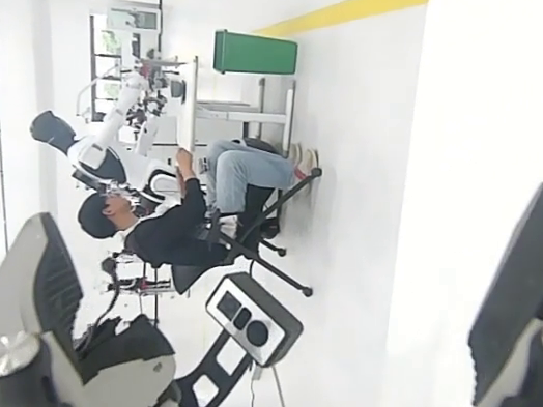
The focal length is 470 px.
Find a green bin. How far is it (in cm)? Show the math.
Position in the image: (237, 53)
Opposite edges: (213, 50), (296, 56)
Apparent span = √((296 - 213)² + (56 - 50)²) = 83 px
Real span ≈ 49.6 cm
Distance from the camera = focal length · real span / apparent span = 470 · 49.6 / 83 = 280.9 cm
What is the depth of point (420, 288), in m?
0.469
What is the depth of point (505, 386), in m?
0.074
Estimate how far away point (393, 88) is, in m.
1.792
